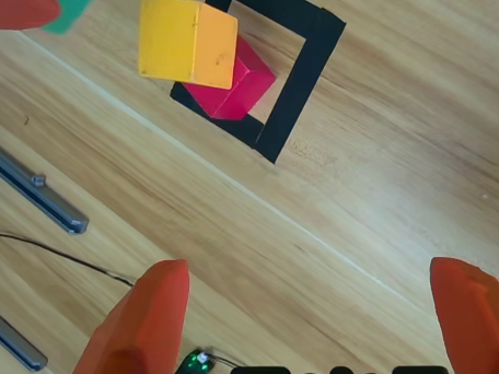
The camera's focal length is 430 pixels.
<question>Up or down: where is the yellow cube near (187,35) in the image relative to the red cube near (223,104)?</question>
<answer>up</answer>
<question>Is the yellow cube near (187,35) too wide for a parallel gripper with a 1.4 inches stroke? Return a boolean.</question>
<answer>true</answer>
